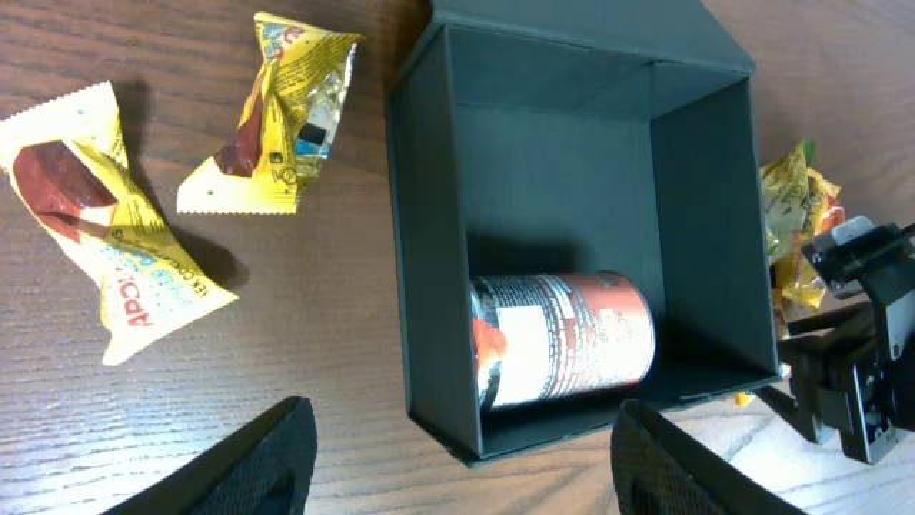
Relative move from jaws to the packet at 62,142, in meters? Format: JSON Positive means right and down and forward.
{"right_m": -0.152, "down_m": -0.035, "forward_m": 0.106}
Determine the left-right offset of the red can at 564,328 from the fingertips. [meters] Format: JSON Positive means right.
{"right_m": 0.048}
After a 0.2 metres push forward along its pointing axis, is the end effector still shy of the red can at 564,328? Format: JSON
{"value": false}
